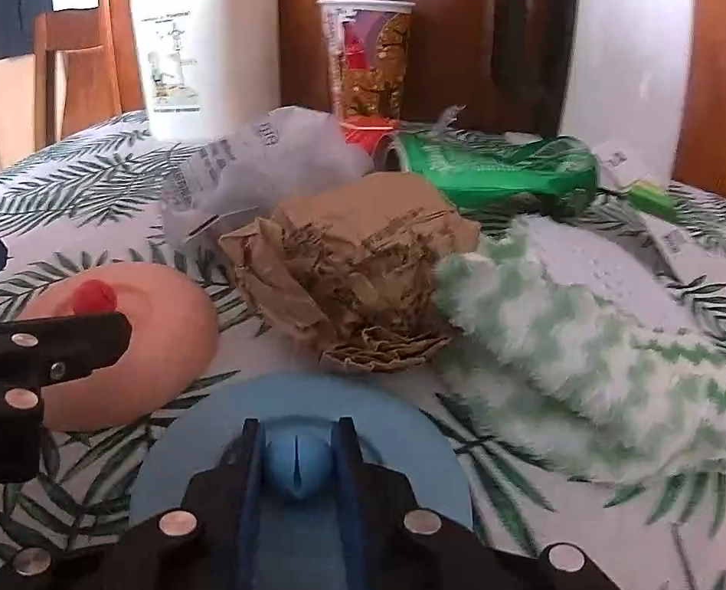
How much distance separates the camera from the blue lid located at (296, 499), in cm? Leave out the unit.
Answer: 11
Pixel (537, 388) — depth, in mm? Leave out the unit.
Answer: 137
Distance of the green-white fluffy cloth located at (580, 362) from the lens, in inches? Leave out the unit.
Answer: 5
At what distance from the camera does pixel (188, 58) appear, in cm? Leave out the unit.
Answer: 36
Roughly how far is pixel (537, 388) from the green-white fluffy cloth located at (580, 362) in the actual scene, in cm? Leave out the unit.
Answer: 2
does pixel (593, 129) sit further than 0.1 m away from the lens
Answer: Yes.
